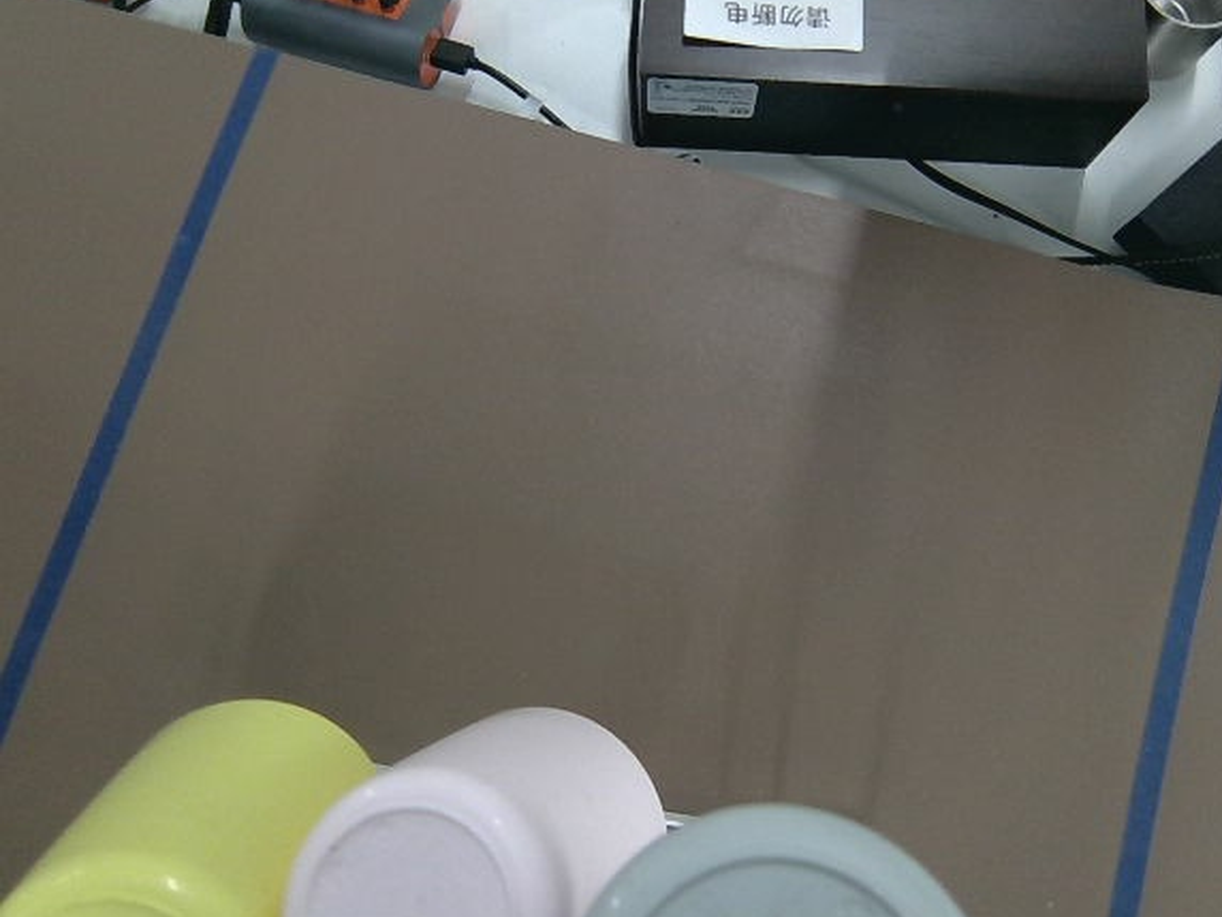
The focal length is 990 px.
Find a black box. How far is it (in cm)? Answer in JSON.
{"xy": [1005, 50], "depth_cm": 44.0}
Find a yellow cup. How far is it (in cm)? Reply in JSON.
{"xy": [167, 868], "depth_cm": 19.1}
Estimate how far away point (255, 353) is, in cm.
37.2
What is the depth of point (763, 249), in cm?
38.3
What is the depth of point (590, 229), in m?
0.383
